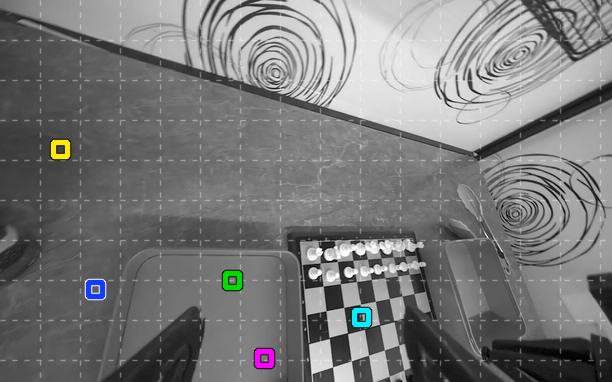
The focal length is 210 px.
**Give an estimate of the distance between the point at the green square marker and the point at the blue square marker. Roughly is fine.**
~0.14 meters

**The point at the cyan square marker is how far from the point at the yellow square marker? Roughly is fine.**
~0.45 meters

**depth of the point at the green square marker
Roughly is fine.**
~0.28 meters

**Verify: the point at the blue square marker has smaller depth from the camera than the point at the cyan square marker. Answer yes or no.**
yes

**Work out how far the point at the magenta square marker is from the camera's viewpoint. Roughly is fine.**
~0.27 meters

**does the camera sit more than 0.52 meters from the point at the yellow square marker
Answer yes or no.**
no

